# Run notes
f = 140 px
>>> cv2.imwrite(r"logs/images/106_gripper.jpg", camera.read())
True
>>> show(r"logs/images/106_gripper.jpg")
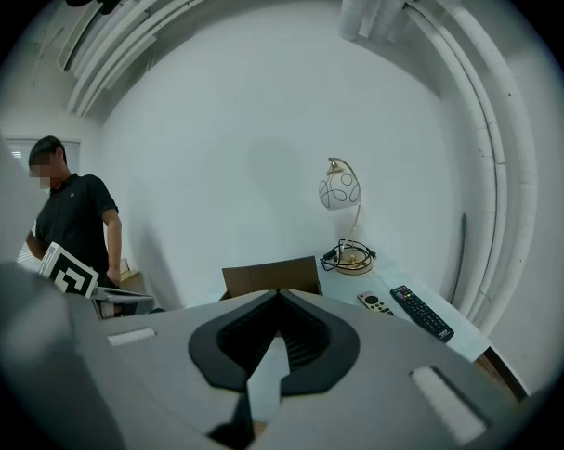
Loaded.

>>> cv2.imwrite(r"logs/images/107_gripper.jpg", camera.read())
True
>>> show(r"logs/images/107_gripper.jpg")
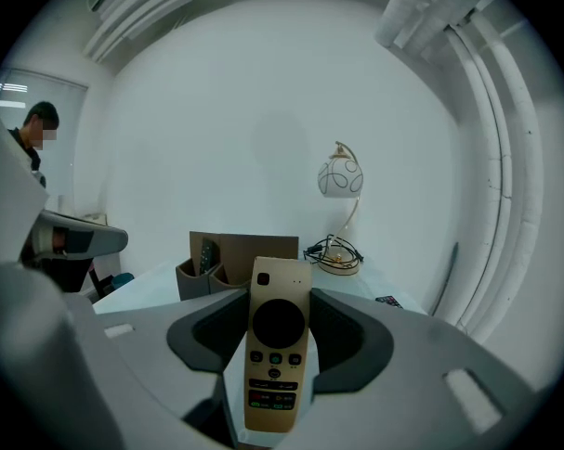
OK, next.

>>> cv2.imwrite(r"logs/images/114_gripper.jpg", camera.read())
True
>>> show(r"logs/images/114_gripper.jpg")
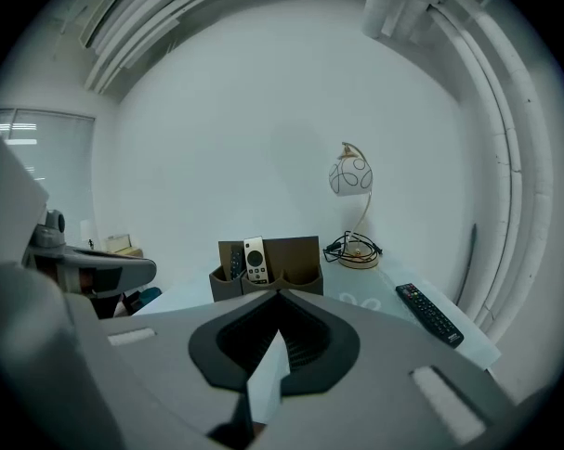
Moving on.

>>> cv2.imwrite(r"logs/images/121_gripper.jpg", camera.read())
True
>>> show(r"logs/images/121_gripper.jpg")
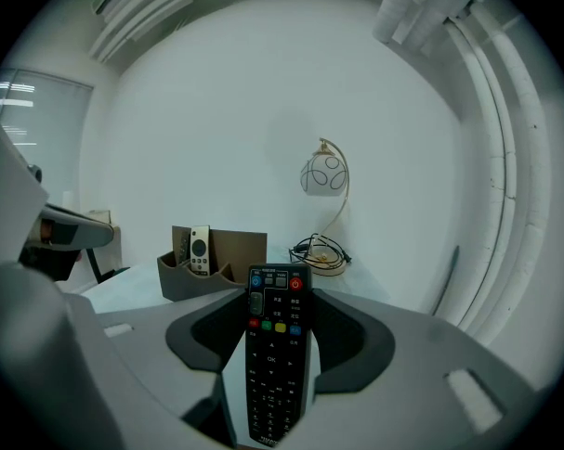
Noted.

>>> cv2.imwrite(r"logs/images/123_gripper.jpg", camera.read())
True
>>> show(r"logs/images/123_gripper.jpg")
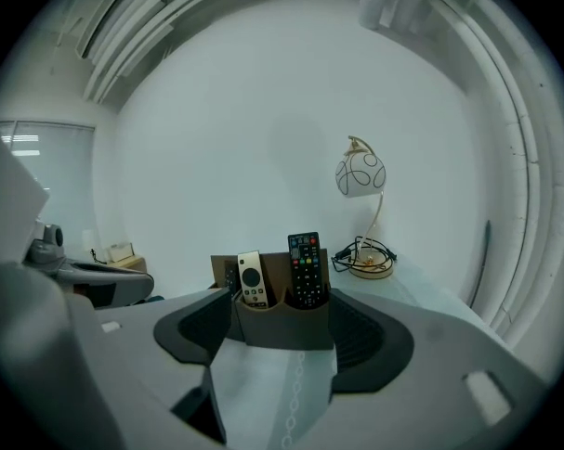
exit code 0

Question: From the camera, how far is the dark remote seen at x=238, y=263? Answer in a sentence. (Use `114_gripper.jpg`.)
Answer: It's roughly 11.7 inches from the lens.

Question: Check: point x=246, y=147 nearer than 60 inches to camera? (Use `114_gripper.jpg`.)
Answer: Yes

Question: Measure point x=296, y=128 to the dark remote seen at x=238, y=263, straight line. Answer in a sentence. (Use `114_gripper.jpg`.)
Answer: I'd say 24.5 inches.

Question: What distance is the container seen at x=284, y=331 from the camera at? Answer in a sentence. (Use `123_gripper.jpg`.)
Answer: That's 7.9 inches.

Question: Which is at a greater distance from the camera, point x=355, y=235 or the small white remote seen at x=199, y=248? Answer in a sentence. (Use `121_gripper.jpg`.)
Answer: Point x=355, y=235 is farther.

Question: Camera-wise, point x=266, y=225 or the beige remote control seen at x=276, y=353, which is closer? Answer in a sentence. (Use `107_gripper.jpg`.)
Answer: That would be the beige remote control seen at x=276, y=353.

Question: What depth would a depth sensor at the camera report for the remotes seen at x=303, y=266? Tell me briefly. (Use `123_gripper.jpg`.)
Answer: Close to 8.5 inches.

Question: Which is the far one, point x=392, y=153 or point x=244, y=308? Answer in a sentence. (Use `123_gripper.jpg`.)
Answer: I think point x=392, y=153.

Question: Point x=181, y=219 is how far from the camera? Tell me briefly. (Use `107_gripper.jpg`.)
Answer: Roughly 27.4 inches from the viewpoint.

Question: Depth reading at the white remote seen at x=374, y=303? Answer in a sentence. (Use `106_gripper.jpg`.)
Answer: I'd say 11.4 inches.

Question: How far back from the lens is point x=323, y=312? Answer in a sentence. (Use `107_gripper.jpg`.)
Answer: It's roughly 3.3 inches from the lens.

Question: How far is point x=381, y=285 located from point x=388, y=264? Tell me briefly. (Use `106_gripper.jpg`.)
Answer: Roughly 5.3 inches.

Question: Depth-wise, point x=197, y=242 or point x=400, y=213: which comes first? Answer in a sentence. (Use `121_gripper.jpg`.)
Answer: The nearer one is point x=197, y=242.

